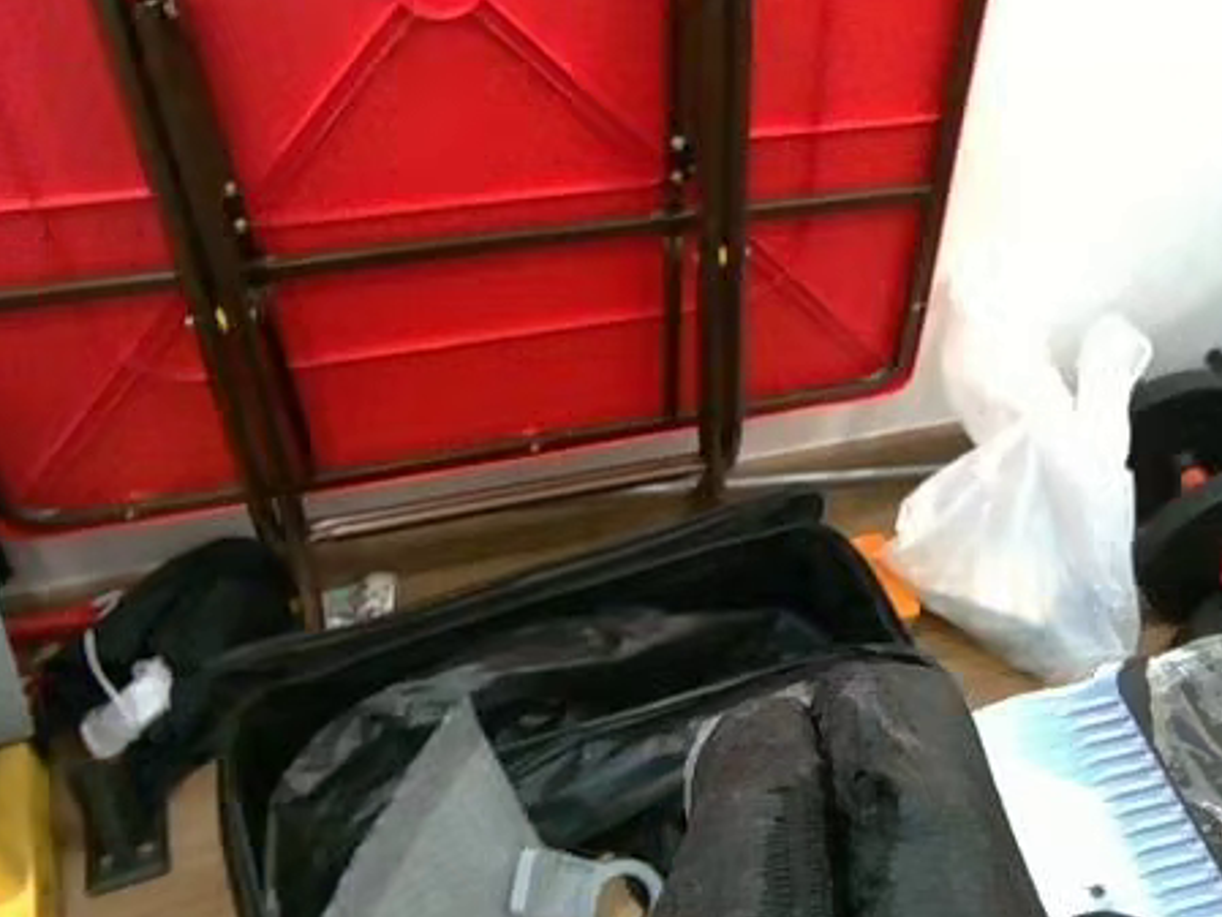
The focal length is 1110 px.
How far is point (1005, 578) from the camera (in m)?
1.09
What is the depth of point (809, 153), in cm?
92.8
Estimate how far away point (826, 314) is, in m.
1.04
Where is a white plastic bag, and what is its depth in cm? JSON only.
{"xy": [1013, 540], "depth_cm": 108.8}
